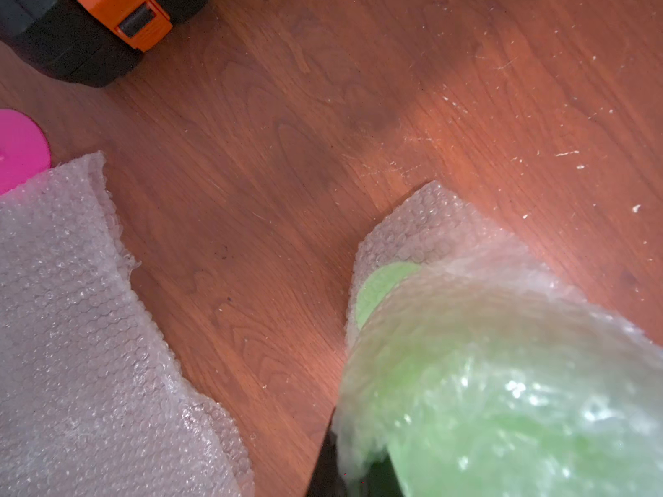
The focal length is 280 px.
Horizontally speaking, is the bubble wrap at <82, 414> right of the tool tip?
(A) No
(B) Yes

(A) No

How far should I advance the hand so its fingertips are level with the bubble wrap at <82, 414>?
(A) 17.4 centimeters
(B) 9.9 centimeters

(B) 9.9 centimeters

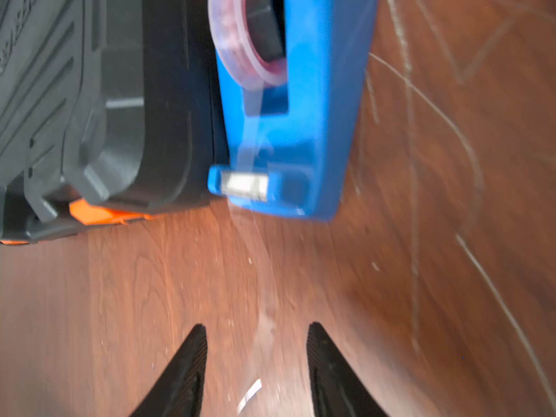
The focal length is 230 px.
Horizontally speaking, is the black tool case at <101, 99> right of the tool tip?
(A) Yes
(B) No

(B) No

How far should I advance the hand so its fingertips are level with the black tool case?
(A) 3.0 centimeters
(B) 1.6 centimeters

(A) 3.0 centimeters

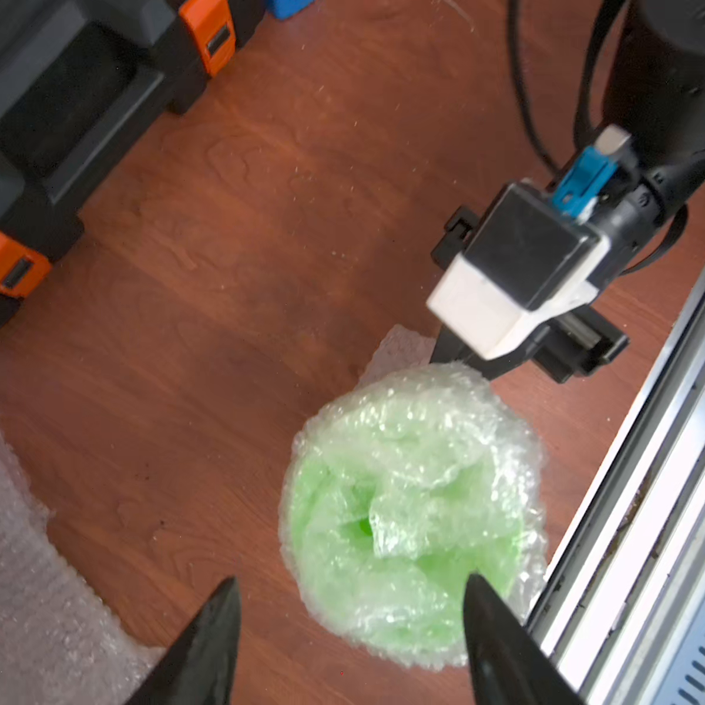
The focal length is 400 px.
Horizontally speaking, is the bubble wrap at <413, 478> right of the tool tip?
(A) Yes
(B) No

(A) Yes

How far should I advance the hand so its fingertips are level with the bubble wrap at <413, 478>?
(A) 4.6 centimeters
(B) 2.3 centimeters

(A) 4.6 centimeters

